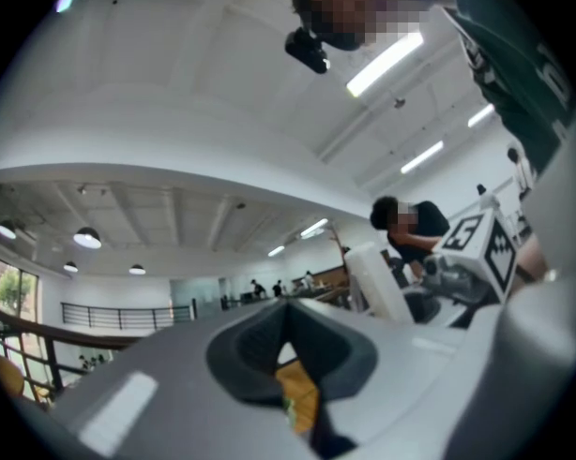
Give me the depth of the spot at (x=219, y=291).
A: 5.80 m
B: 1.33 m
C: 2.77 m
A
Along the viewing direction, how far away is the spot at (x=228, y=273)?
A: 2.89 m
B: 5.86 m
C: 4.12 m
B
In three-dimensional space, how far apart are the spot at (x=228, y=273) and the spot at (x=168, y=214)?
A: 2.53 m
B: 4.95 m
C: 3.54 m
C
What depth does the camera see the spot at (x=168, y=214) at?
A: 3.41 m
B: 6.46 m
A
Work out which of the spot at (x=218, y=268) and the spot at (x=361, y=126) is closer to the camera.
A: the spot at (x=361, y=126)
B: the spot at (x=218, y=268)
A
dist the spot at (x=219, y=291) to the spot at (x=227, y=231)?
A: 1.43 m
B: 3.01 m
B
